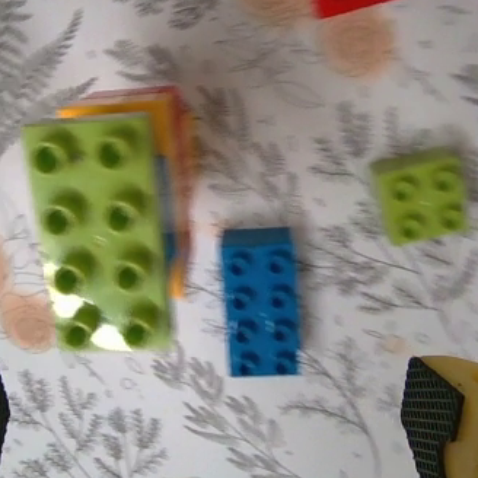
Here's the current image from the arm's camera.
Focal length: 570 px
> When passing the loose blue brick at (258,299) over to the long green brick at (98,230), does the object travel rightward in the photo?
No
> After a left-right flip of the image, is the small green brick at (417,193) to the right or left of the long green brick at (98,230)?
Left
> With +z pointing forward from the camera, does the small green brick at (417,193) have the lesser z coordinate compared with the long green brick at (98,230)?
No
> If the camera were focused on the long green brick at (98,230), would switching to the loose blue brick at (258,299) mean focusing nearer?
No
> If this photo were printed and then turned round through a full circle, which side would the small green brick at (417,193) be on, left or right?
Right
